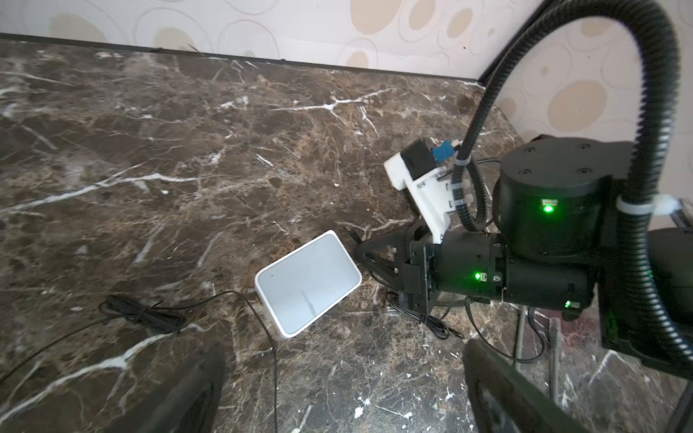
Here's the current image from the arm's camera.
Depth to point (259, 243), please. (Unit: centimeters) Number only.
28.0
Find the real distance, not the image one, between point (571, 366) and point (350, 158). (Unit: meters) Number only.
0.434
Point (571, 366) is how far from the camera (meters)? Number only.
0.353
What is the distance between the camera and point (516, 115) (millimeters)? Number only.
670
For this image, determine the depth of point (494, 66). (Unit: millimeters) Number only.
675
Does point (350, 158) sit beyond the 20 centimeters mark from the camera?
Yes
